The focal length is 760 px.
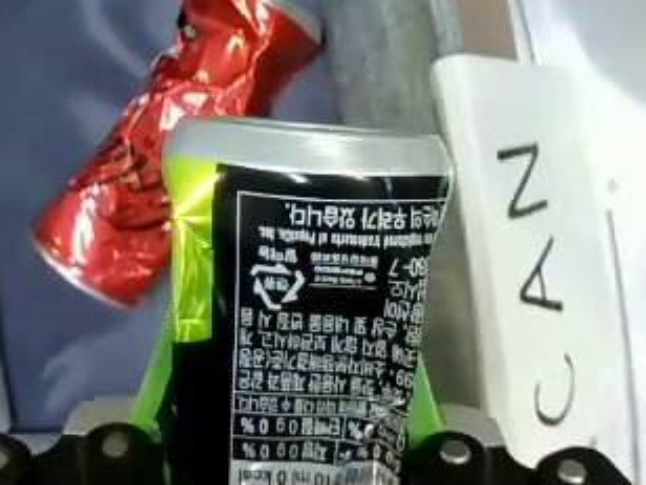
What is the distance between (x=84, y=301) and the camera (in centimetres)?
30.5

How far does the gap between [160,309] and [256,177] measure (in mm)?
207

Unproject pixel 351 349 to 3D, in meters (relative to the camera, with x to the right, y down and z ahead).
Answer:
(0.004, 0.016, 0.115)

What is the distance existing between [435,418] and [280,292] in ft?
0.114

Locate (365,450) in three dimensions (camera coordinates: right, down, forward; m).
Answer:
(0.007, 0.033, 0.117)

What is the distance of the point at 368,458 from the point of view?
0.117 meters

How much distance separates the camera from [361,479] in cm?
11.8

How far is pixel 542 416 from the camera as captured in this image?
0.219 metres

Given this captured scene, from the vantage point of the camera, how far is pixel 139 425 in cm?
11.6

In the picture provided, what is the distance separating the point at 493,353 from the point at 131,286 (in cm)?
13.3

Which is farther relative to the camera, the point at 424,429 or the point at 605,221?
the point at 605,221

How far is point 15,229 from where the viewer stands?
30.3cm

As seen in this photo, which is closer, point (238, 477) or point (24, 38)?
point (238, 477)

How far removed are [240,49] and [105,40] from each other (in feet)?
0.225

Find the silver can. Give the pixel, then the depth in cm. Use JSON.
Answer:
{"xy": [307, 357], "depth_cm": 11.5}

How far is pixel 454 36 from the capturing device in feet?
0.674

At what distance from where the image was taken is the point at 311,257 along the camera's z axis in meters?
0.111
